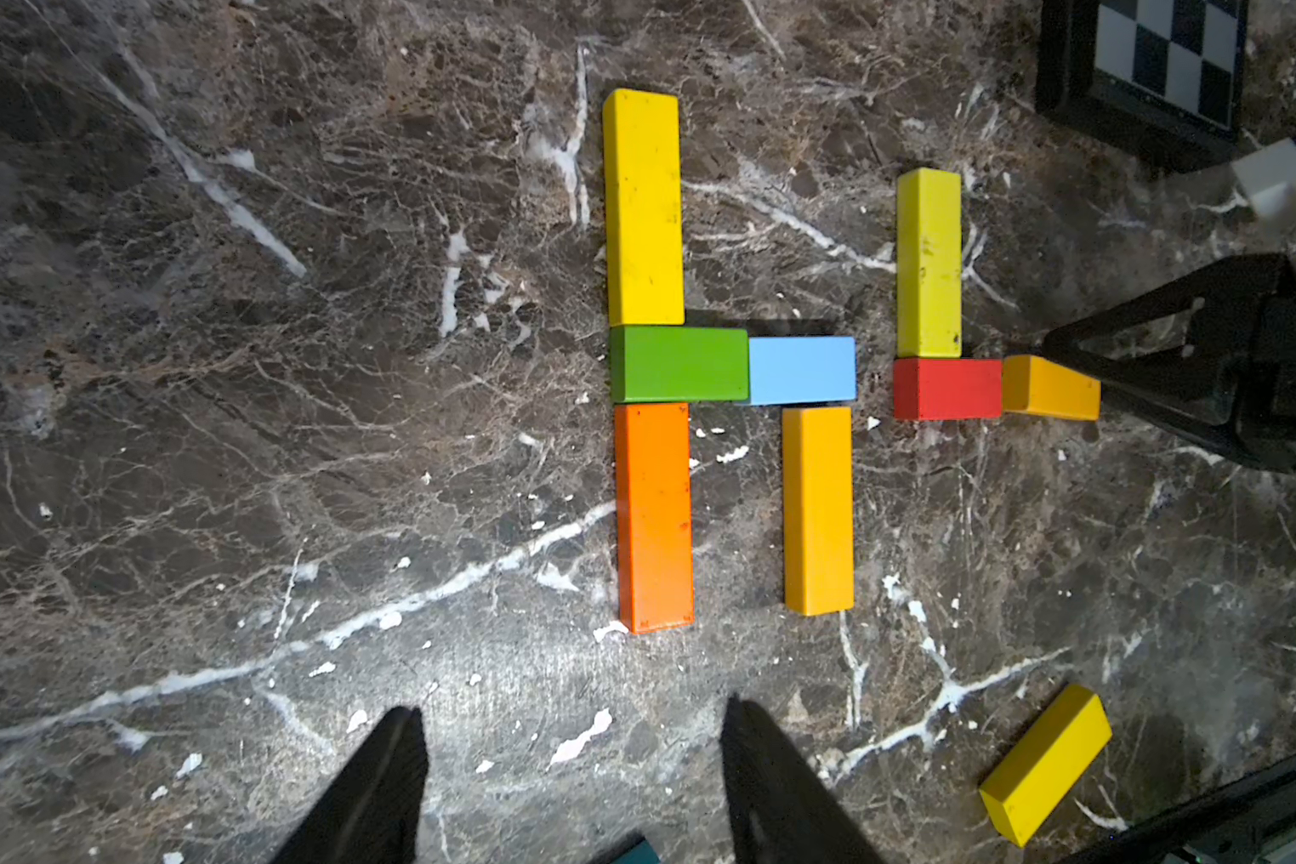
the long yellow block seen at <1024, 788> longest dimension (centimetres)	9.3
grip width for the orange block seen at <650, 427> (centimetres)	3.2
